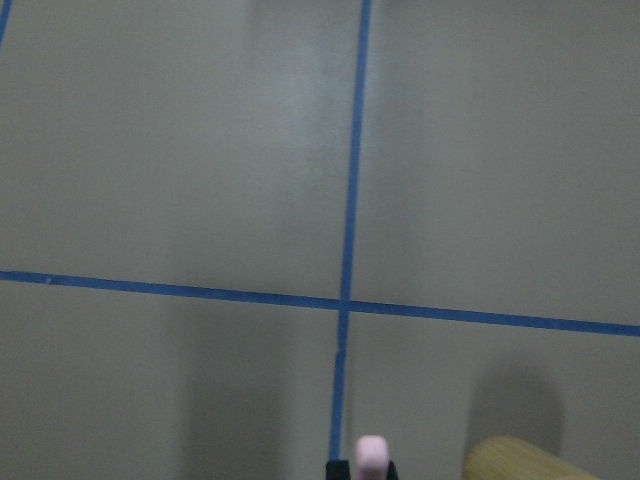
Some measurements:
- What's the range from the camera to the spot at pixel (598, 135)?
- 48.2 centimeters
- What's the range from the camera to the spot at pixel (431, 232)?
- 46.2 centimeters
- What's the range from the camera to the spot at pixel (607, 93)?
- 49.2 centimeters
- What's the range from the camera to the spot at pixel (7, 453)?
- 41.9 centimeters
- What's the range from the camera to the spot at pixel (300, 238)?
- 46.1 centimeters
